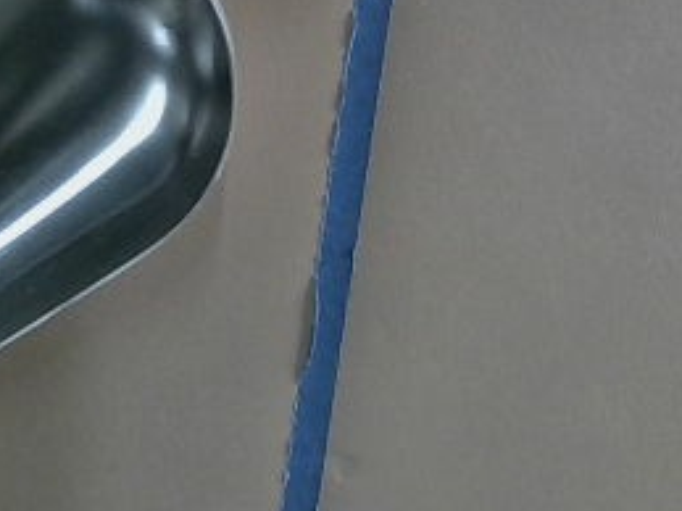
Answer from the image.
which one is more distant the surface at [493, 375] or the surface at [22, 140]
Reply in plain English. Comparing the surface at [493, 375] with the surface at [22, 140], the object at greater depth is the surface at [493, 375].
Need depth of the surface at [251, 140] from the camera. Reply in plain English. The distance from the camera to the surface at [251, 140] is 325 mm.
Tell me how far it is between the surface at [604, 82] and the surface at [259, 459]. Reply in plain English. A straight line from the surface at [604, 82] to the surface at [259, 459] would be 139 mm long.
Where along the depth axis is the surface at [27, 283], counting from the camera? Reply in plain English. Measured from the camera, the surface at [27, 283] is 307 mm away.
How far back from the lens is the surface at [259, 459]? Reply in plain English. The surface at [259, 459] appears at a camera distance of 343 mm.
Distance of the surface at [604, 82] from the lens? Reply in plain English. The range from the camera to the surface at [604, 82] is 330 mm.
